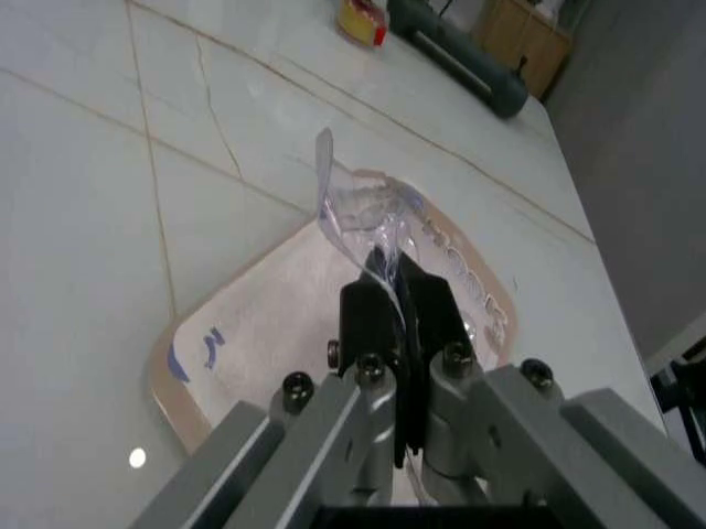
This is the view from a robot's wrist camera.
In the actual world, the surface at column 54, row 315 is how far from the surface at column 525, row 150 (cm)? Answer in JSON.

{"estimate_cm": 47.4}

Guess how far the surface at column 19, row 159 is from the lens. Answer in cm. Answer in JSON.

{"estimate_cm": 14.7}

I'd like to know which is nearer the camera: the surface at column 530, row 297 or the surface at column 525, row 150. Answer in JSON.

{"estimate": "surface at column 530, row 297"}

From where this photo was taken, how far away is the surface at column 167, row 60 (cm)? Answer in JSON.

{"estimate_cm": 23.3}

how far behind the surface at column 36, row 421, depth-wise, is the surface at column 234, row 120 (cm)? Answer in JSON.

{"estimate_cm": 12.4}

